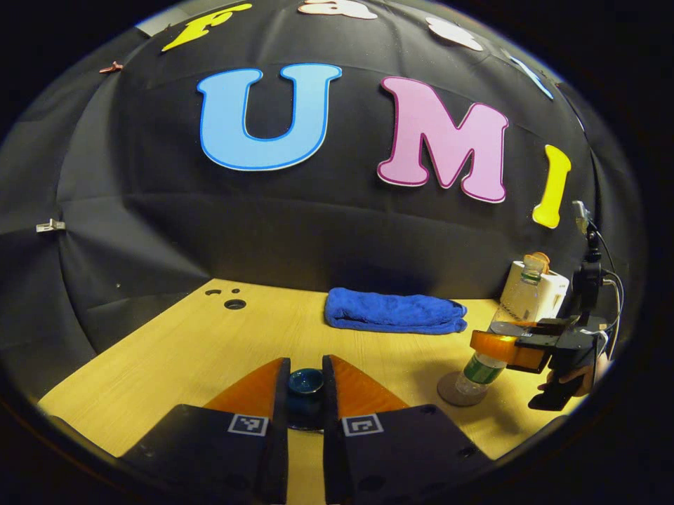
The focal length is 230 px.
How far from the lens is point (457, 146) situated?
1.386 feet

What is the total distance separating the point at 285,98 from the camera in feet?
1.228

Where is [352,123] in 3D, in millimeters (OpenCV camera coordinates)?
(44, -310, 412)

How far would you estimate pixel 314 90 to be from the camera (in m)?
0.369

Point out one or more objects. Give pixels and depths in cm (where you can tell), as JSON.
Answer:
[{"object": "folded blue towel", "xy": [392, 312], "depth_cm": 53.2}, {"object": "wooden table", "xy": [188, 351], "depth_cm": 30.7}, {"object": "dark blue teacup lid", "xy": [306, 383], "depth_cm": 10.2}, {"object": "bottle", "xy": [476, 368]}, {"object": "round brown coaster", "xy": [450, 392], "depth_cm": 26.0}]

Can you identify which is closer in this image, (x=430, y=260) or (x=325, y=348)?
(x=325, y=348)

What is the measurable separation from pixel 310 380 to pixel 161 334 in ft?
1.351

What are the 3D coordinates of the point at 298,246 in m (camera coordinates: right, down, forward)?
(-0.096, -0.017, 0.560)

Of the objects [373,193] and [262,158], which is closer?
[262,158]

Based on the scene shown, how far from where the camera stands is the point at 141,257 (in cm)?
49.6

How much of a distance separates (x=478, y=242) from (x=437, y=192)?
0.676ft

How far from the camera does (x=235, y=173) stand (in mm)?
452

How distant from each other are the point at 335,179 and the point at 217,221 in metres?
0.316

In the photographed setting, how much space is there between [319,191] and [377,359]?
1.341ft

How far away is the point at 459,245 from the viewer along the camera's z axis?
0.547 m

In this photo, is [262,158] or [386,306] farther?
[386,306]

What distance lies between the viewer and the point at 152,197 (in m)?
0.454

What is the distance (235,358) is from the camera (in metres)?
0.323
